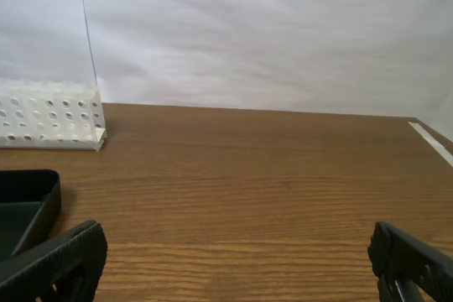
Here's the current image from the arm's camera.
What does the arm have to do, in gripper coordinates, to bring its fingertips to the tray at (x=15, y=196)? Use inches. 10.4 inches left, 4.8 inches down, 7.1 inches forward
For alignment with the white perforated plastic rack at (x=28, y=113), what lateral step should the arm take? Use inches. 12.3 inches left
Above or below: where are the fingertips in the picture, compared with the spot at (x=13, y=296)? above
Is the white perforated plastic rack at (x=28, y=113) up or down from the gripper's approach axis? down
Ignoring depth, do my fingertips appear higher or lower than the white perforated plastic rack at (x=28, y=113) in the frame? lower
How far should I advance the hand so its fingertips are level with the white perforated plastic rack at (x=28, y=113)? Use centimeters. 30.1 centimeters
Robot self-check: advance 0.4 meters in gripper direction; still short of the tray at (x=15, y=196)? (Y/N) N
